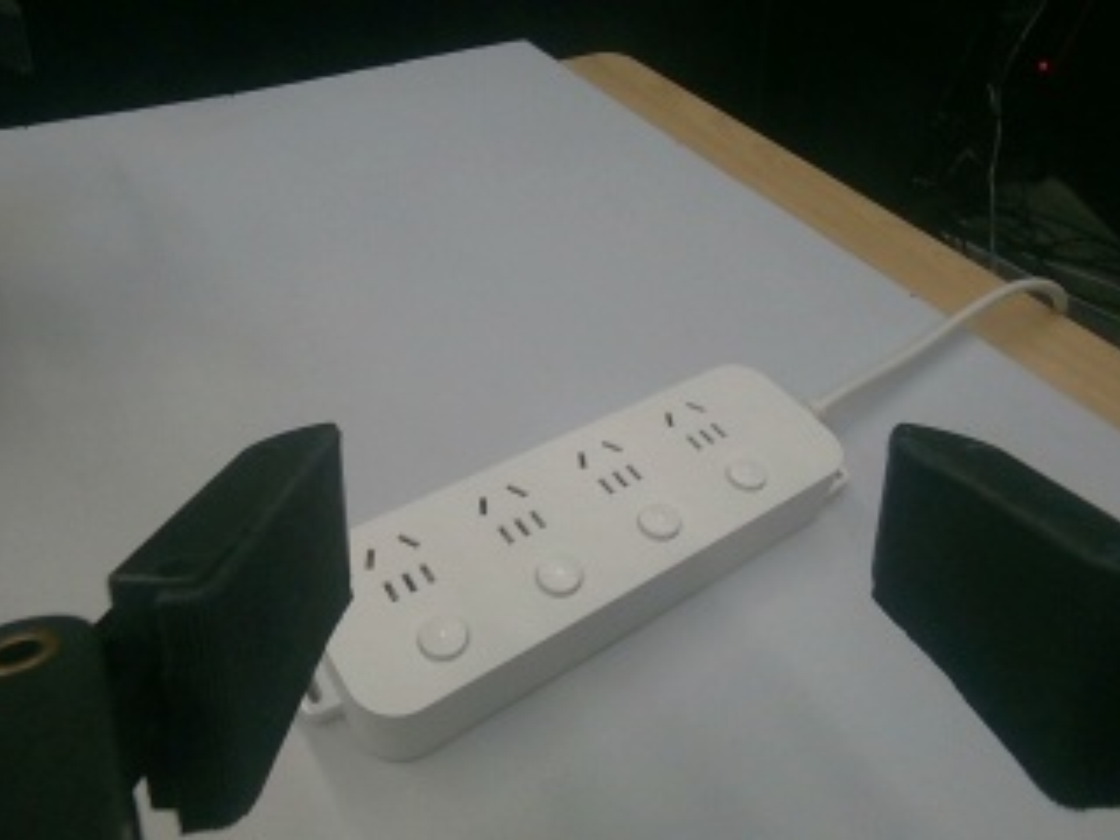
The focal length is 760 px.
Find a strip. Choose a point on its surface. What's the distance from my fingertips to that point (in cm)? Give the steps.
Where the fingertips would meet: pixel (591, 464), depth: about 11.2 cm
Strip: pixel (579, 540), depth: about 25.4 cm
Ahead = object depth - fingertip depth = 25.4 - 11.2 = 14.2 cm
Right of the fingertips: about 0.7 cm
Down from the fingertips: about 3.4 cm
Straight-line distance = sqrt(ahead^2 + right^2 + down^2) = sqrt(14.2^2 + 0.7^2 + 3.4^2) = 14.6 cm
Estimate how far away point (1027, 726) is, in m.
0.08
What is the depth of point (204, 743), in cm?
6.3
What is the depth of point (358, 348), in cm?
35.9
